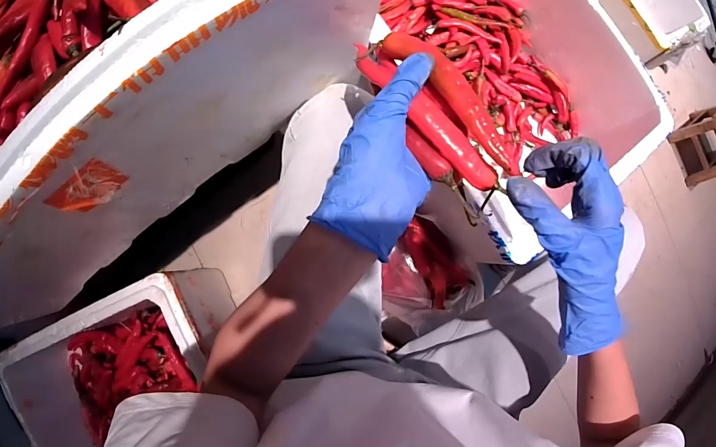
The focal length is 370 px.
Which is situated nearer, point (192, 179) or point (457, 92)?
point (457, 92)

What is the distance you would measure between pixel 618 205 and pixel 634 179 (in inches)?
35.76

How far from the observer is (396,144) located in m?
0.229

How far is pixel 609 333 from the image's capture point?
23.1 cm

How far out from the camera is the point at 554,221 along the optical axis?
0.211 meters

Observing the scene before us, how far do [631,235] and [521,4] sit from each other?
541 millimetres

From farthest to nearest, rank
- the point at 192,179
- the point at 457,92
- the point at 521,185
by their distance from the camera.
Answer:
the point at 192,179 > the point at 457,92 > the point at 521,185

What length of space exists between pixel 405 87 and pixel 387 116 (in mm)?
28

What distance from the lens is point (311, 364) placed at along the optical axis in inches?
16.23

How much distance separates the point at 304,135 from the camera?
15.43 inches

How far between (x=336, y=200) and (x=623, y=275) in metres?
0.373

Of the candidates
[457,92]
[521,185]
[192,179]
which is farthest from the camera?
[192,179]

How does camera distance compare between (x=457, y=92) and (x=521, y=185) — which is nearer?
(x=521, y=185)

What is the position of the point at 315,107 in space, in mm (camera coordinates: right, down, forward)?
(-49, -126, 390)

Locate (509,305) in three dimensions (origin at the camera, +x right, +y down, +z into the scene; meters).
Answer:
(0.187, 0.106, 0.430)

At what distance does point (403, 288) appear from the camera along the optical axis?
67.7 cm

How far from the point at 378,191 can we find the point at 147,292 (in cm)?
44.8

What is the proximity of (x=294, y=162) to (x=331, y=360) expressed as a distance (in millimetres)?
235

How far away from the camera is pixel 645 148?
44.4 centimetres

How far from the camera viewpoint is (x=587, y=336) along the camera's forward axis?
0.232 m

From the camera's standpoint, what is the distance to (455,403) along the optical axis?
1.097 feet

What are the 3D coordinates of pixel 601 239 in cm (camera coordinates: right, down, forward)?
(15.6, 1.4, 20.1)
